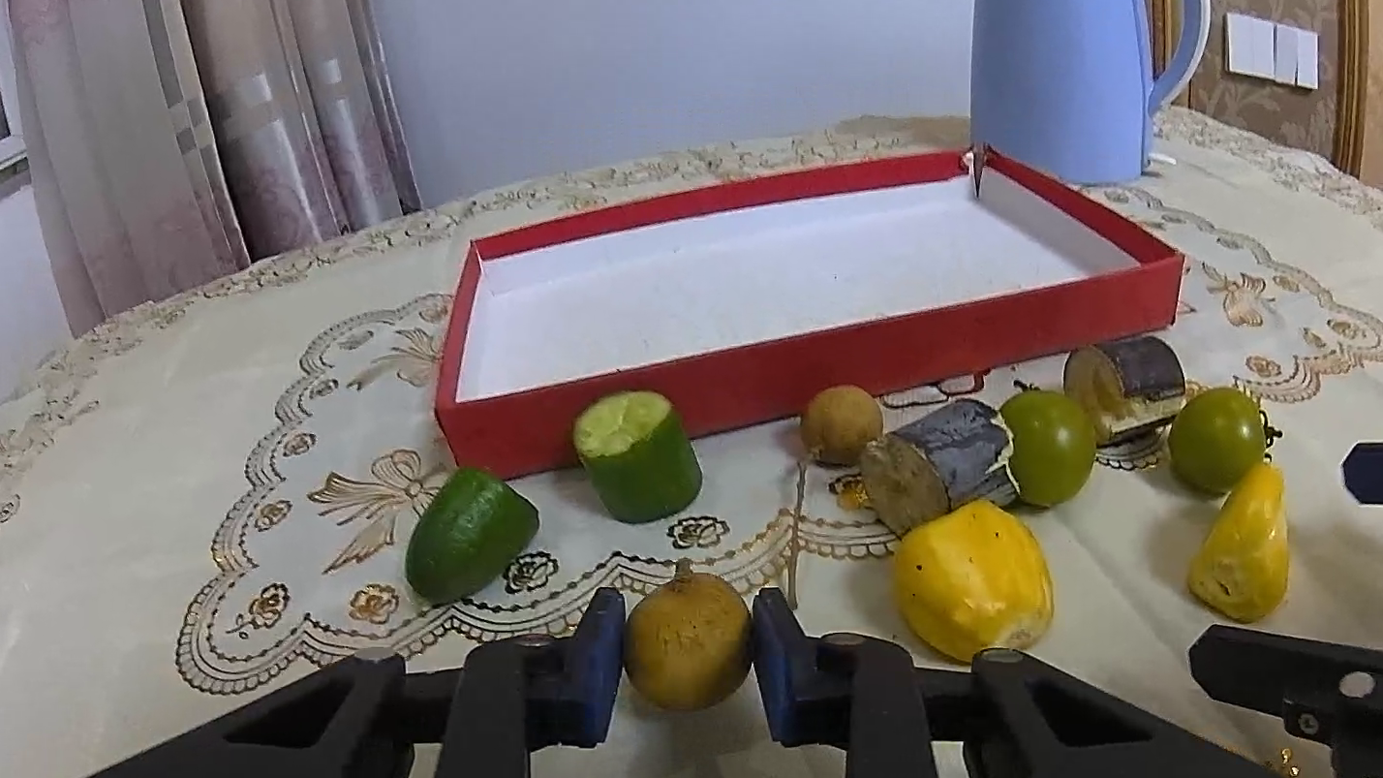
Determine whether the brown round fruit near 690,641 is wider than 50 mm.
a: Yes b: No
b
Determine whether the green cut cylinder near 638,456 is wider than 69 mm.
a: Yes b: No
b
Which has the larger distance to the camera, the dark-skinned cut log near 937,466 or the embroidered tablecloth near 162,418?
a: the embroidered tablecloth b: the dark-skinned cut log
a
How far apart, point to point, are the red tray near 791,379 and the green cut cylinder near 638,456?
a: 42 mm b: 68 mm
b
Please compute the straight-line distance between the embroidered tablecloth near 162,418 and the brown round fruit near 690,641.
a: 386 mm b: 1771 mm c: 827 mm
a
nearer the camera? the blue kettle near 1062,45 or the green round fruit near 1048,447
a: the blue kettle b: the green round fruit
b
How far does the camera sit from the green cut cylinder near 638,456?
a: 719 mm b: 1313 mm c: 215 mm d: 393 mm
c
